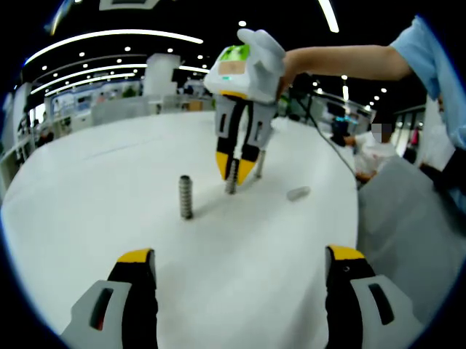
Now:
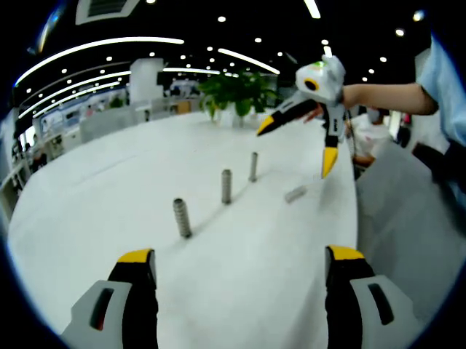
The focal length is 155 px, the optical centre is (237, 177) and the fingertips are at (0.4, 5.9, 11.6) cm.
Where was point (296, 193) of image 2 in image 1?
[300, 193]
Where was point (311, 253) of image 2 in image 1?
[311, 251]
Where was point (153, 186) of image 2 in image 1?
[159, 170]
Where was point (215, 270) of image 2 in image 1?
[213, 255]
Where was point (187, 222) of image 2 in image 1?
[190, 202]
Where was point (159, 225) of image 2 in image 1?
[161, 205]
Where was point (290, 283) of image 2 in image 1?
[288, 278]
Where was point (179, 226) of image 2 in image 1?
[181, 205]
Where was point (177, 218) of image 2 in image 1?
[181, 195]
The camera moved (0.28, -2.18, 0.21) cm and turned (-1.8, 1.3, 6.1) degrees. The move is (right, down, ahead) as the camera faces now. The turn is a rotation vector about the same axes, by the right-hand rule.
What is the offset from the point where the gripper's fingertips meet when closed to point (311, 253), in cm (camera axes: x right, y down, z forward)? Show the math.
In image 1: (311, 251)
Lens distortion: too large to triangulate
Depth ≈ 16.3 cm
Right of the camera ≈ 9.3 cm
Down from the camera ≈ 9.6 cm
From the fingertips = (right, down, depth) - fingertips = (9.3, 9.6, 16.3) - (0.4, 5.9, 11.6) = (8.9, 3.7, 4.7) cm
Would the fingertips close on that exact spot? no
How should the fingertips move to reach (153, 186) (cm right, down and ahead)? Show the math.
In image 1: (159, 170)
Lens distortion: too large to triangulate
Depth ≈ 27.1 cm
Right of the camera ≈ -16.3 cm
Down from the camera ≈ 1.7 cm
From the fingertips = (right, down, depth) - fingertips = (-16.3, 1.7, 27.1) - (0.4, 5.9, 11.6) = (-16.7, -4.2, 15.5) cm
Would the fingertips close on that exact spot? no
